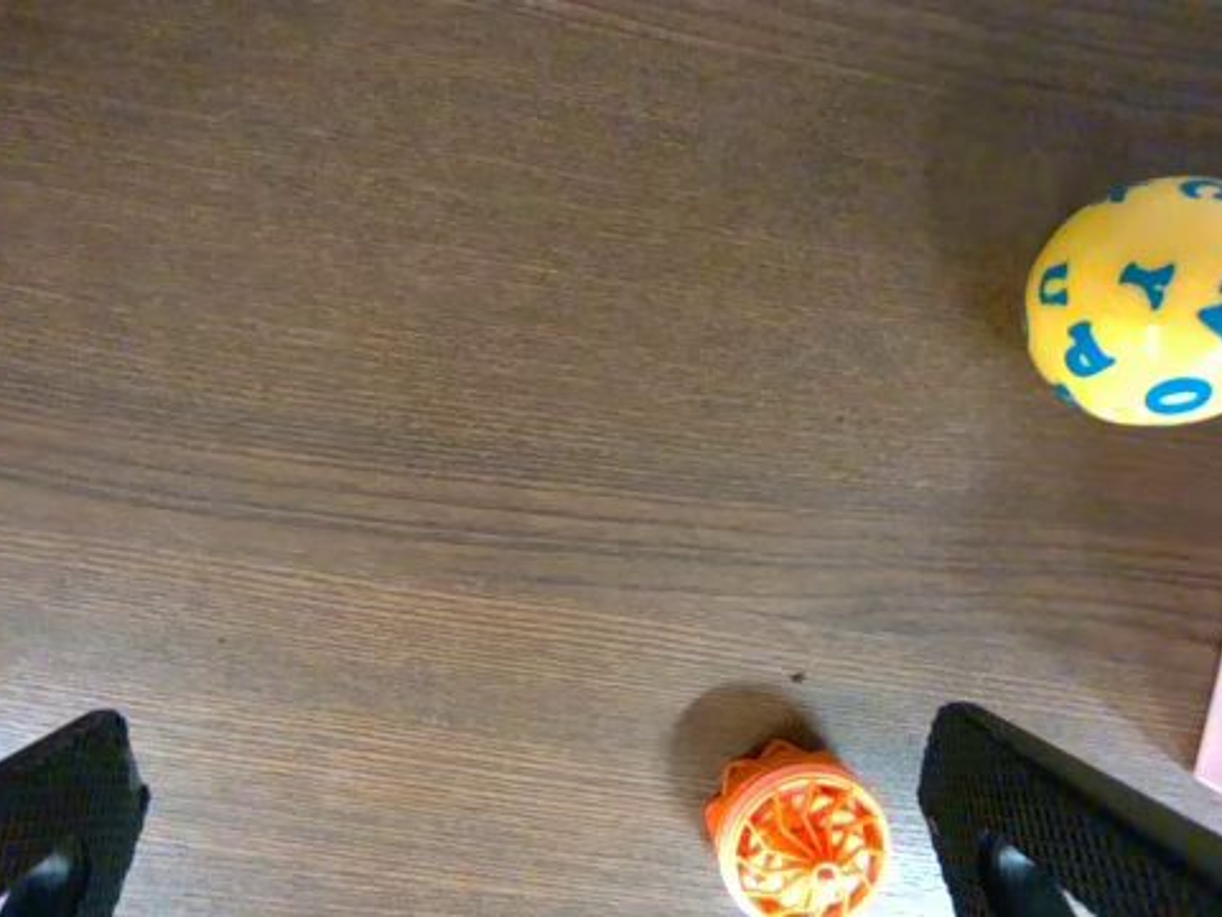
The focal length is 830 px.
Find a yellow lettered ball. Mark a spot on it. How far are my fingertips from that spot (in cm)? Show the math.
Where the fingertips would meet: pixel (531, 752), depth ≈ 9.5 cm
Yellow lettered ball: pixel (1174, 296), depth ≈ 20.0 cm
Forward = object depth − fingertip depth = 20.0 − 9.5 = 10.5 cm
Right of the fingertips ≈ 15.6 cm
Down from the fingertips ≈ -7.4 cm
Total distance = √(forward² + right² + down²) = √(10.5² + 15.6² + (-7.4)²) = 20.2 cm
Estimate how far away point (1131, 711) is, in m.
0.27
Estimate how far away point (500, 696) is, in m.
0.26
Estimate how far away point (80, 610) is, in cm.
25.6
